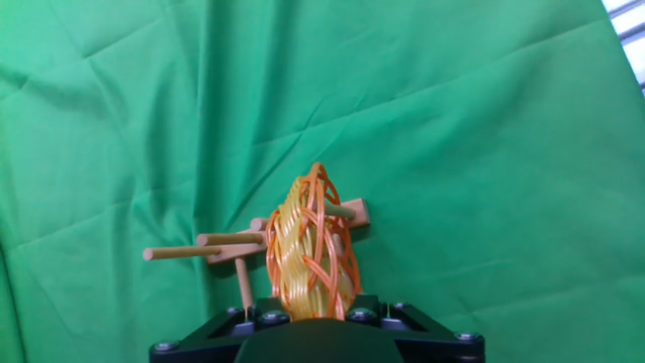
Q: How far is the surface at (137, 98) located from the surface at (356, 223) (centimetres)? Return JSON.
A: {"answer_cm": 28.1}
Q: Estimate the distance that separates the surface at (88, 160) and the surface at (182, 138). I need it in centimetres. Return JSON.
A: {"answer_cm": 12.4}
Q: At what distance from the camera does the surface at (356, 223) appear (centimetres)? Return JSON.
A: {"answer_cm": 38.4}
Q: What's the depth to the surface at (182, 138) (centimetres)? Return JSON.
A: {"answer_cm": 46.7}
